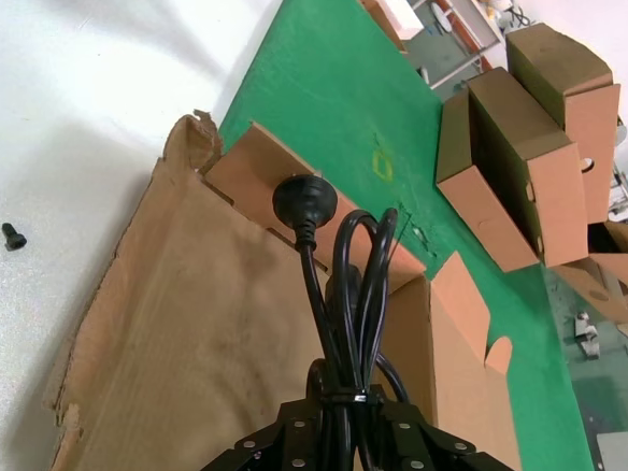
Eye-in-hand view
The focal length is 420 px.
The distance from the camera to point 200,411 is 209 mm.
Of point 503,5 and point 22,97, the shallower in depth is point 22,97.
Point 593,283 has a depth from the camera of 558 mm.
The straight-line distance between point 428,39 and point 200,411 is 4610 mm.
Point 567,77 and point 22,97 sit about 488 mm from each other.
The vector from point 619,39 to point 593,283 has a length of 5336 mm.
The depth of point 567,77 is 446 mm.
